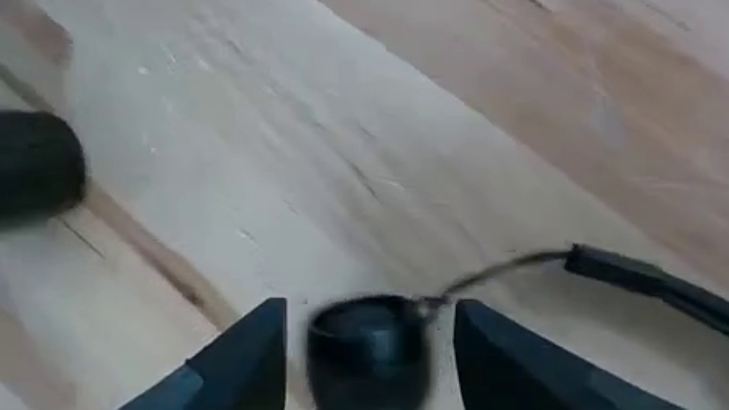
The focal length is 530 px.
Question: The black lanyard at [711, 311] is how far from the camera?
Answer: 10.8cm

Question: Next, the distance between the black lanyard at [711, 311] and the small black cap at [365, 366].
Answer: 7.2cm

Question: What distance separates the small black cap at [365, 366] from the camera?
Answer: 11.8cm

Question: How far off is the spot at pixel [264, 39] from whoever took this picture?
Answer: 13.8cm

Question: Camera distance of the spot at pixel [633, 176]?
Answer: 11.1cm

Question: Which one is less deep in the scene, the spot at pixel [150, 252] or the spot at pixel [667, 222]?
Answer: the spot at pixel [667, 222]

